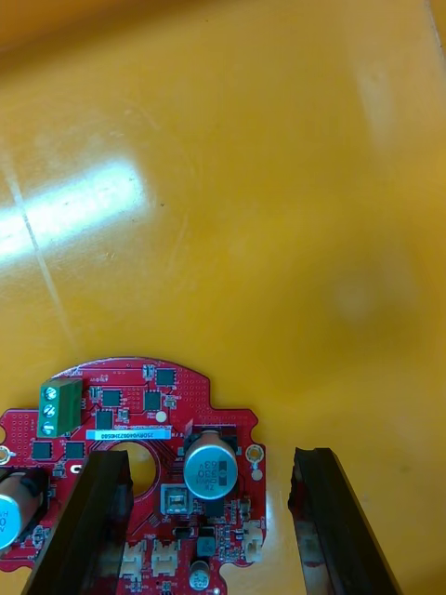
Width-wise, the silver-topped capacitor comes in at 0.015 meters.
